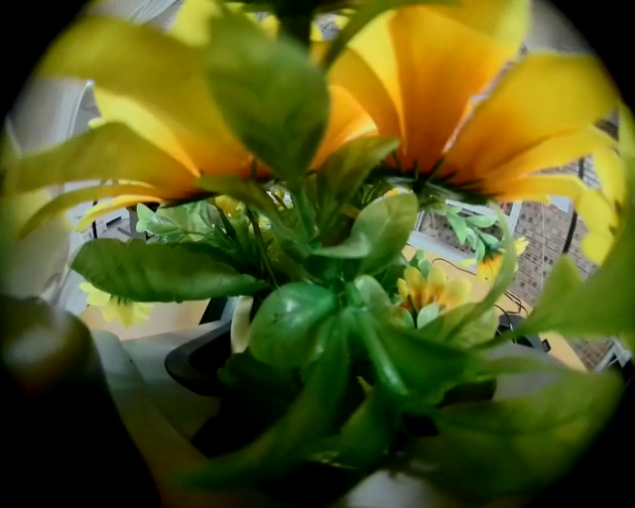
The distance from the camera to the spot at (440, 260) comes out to 412 mm.
